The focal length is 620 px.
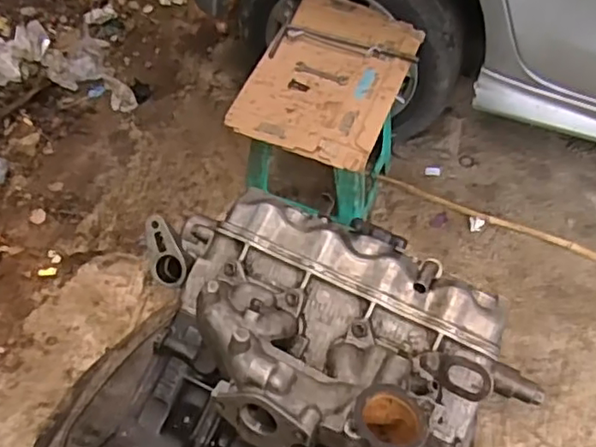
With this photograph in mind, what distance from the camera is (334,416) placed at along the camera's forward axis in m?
0.52

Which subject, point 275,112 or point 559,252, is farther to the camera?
point 559,252

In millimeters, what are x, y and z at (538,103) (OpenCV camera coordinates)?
(533, -267, 1347)

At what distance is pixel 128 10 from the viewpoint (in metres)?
1.90

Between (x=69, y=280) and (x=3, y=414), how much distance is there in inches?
12.57

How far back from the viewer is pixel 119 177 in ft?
5.34

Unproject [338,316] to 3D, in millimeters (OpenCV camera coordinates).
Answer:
(41, 93, 620)

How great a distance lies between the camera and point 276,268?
0.64 meters

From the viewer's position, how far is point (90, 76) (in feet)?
5.75

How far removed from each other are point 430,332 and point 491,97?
92.8 centimetres

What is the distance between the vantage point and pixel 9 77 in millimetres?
1709

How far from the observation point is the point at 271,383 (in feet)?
1.64

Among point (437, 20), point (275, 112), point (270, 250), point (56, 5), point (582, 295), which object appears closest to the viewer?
point (270, 250)

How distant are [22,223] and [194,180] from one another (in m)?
0.43

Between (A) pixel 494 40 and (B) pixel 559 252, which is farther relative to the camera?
(B) pixel 559 252

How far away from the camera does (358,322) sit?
0.61 m

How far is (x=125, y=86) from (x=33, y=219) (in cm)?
45.8

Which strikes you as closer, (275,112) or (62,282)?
(275,112)

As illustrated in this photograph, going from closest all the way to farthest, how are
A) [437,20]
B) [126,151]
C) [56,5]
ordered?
1. [437,20]
2. [126,151]
3. [56,5]

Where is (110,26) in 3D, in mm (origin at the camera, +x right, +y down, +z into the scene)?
(-552, -581, 1855)

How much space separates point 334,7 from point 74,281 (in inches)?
34.20

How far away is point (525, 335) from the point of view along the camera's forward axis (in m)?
1.43

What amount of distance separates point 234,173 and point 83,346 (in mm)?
585
